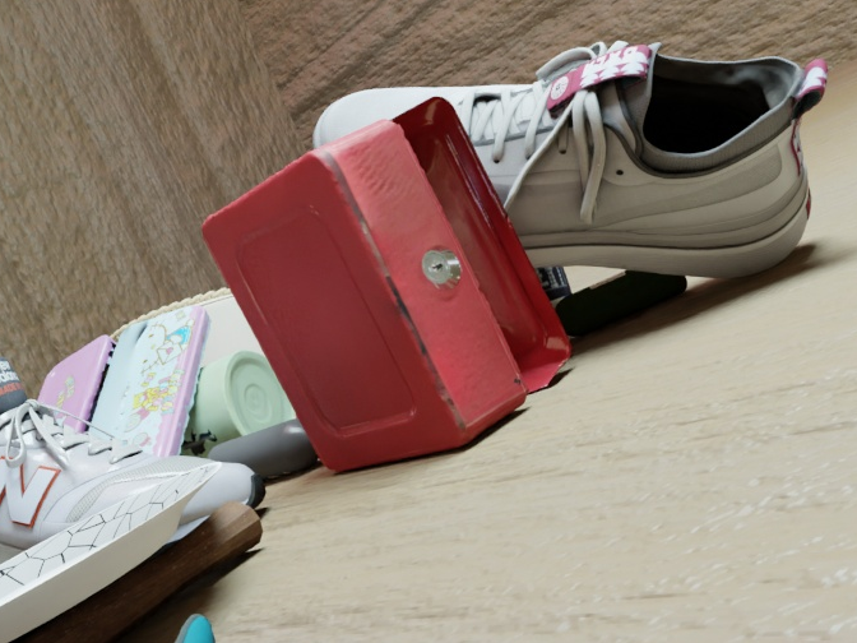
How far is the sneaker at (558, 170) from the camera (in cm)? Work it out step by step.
Opposite edges: (311, 131), (807, 170)
Real size parallel to the image plane ≈ 25.3 cm
Apparent size = √((807 − 311)² + (170 − 131)²) = 498 px
Focal length ≈ 1170 px
Distance from the camera = focal length × real size ÷ apparent size = 1170 × 25.3 ÷ 498 = 59.4 cm
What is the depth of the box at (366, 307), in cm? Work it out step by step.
Opposite edges: (316, 149), (465, 446)
Real size parallel to the image plane ≈ 16.8 cm
Apparent size = √((465 − 316)² + (446 − 149)²) = 332 px
Distance from the camera = focal length × real size ÷ apparent size = 1170 × 16.8 ÷ 332 = 59.2 cm
